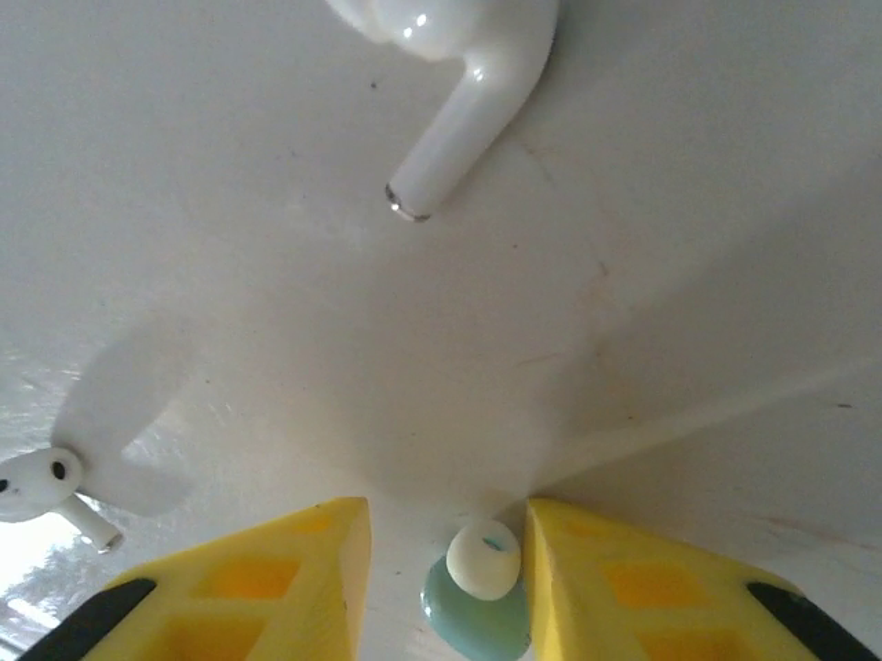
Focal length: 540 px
Relative to the gripper's fingertips, the white stemmed earbud located at (503, 37) is positioned 0.5 centimeters right, 7.4 centimeters up and 1.0 centimeters back.
